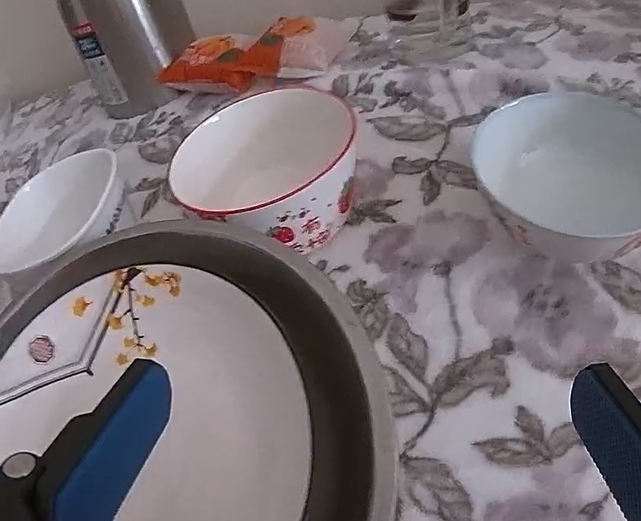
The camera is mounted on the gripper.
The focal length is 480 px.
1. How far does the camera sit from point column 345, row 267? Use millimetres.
273
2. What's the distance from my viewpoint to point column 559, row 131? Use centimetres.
25.0
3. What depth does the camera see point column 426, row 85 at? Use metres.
0.366
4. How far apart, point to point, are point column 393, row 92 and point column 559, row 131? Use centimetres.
15.7
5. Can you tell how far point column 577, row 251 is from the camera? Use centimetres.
19.4
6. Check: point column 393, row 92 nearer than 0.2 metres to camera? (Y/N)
N.
